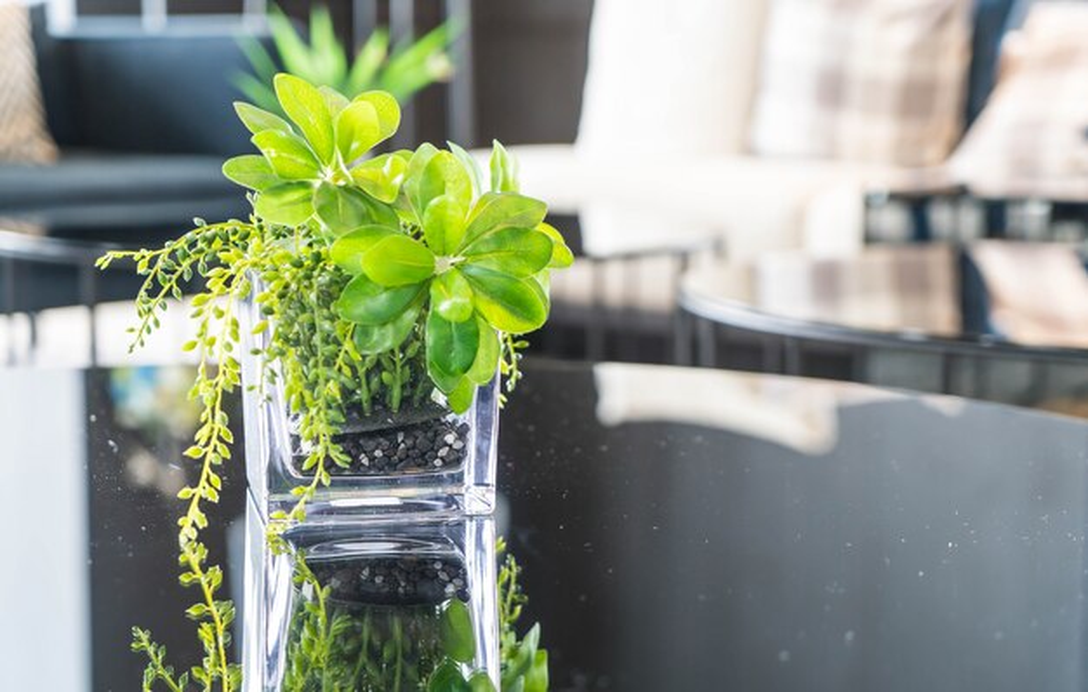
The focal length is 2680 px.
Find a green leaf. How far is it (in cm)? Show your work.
Position in the image: (511, 251)
Edges: (461, 252), (551, 251)
Size in pixels = sqrt((551 - 461)^2 + (252 - 251)^2) = 90 px
True size ≈ 3.5 cm
Distance = focal length * true size / size in pixels = 2680 * 3.5 / 90 = 104.2 cm
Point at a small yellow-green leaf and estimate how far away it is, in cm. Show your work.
Position in the image: (306, 112)
Edges: (284, 73), (331, 160)
Size in pixels = sqrt((331 - 284)^2 + (160 - 73)^2) = 99 px
True size ≈ 3.9 cm
Distance = focal length * true size / size in pixels = 2680 * 3.9 / 99 = 105.6 cm
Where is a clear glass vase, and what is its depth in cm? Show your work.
Position in the image: (376, 454)
Edges: (245, 444), (494, 465)
Size in pixels = sqrt((494 - 245)^2 + (465 - 444)^2) = 250 px
True size ≈ 10.4 cm
Distance = focal length * true size / size in pixels = 2680 * 10.4 / 250 = 111.5 cm
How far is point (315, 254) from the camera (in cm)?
107.3
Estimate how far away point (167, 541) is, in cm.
110.2
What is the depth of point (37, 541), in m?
1.107
